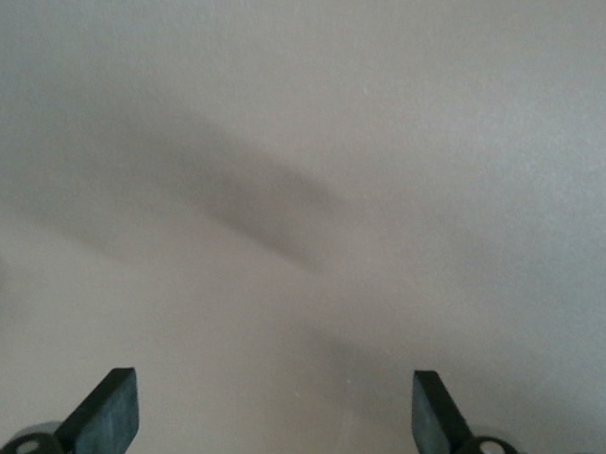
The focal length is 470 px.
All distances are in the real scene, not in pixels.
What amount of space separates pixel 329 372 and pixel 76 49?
204mm

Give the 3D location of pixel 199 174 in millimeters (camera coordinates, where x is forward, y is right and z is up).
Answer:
(225, -50, 26)

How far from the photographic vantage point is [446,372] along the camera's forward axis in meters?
0.250

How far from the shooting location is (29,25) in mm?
210

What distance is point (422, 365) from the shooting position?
24.9cm

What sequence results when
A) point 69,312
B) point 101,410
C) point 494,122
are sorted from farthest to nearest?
point 69,312 → point 494,122 → point 101,410

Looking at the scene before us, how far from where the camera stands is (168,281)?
245mm

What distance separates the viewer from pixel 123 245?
240 mm

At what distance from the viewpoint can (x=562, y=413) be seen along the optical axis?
0.828 feet

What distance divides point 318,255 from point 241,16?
0.117 meters

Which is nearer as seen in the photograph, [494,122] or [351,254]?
[494,122]

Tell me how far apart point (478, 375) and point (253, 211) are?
148mm

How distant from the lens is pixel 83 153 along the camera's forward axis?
0.226 m

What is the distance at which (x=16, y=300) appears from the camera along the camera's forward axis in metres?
0.255

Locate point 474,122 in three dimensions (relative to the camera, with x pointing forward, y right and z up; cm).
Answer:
(20.9, 7.7, 4.7)

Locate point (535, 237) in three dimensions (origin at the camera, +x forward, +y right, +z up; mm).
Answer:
(223, 112, -5)

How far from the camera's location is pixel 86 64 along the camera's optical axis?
21.3 cm

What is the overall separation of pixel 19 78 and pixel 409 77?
7.12 inches

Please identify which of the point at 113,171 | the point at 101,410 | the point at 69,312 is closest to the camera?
the point at 101,410

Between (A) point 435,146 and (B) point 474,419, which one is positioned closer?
(A) point 435,146

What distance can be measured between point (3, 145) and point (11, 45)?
48mm

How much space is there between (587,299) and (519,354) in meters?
0.044

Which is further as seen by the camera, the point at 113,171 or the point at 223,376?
the point at 223,376
